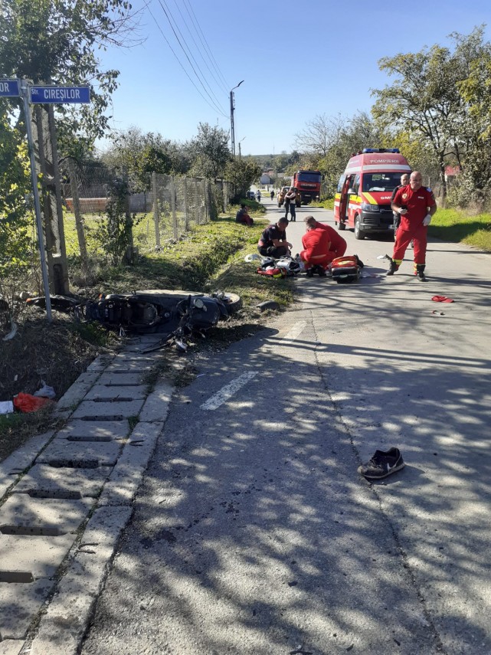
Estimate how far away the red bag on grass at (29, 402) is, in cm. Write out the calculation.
Edges: (14, 396), (50, 404)
Physical span ≈ 33.9 cm
Span in the image = sqrt((50 - 14)^2 + (404 - 396)^2) = 37 px
Focal length ≈ 530 px
Distance = focal length * physical span / span in the image = 530 * 33.9 / 37 = 485.6 cm
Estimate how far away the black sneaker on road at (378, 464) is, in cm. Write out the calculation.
Edges: (360, 474), (401, 453)
Physical span ≈ 31.1 cm
Span in the image = sqrt((401 - 360)^2 + (474 - 453)^2) = 46 px
Distance = focal length * physical span / span in the image = 530 * 31.1 / 46 = 358.3 cm
